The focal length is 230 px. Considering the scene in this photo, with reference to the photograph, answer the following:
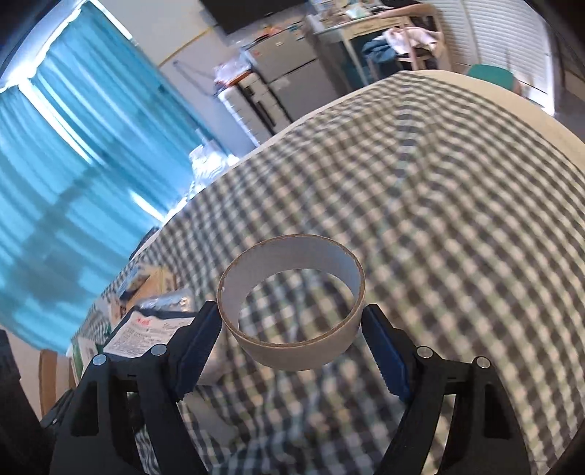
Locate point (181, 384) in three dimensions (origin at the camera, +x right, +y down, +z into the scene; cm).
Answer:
(-3.9, 4.9, 6.1)

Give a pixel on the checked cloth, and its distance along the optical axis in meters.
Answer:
(457, 219), 0.132 meters

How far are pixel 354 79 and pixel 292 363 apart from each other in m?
1.91

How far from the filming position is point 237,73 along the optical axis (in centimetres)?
105.5

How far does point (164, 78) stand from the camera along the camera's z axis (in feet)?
3.66

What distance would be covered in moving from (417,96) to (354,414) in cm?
33.7

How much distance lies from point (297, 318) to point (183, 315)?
11.0 centimetres

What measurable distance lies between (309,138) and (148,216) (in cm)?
195.5

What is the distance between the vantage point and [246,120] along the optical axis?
1.25m

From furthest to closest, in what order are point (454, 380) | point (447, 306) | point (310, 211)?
point (310, 211)
point (447, 306)
point (454, 380)

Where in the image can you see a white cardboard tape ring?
(293, 344)

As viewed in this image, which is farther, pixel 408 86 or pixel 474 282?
pixel 408 86

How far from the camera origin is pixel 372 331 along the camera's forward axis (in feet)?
0.30

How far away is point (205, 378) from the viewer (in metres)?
0.16

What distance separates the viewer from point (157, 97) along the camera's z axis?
1223 mm

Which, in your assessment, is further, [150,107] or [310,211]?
[150,107]

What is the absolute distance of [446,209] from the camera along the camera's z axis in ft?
0.45

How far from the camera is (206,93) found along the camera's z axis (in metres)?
1.33

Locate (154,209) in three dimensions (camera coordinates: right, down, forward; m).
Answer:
(-1.302, -0.338, 1.813)
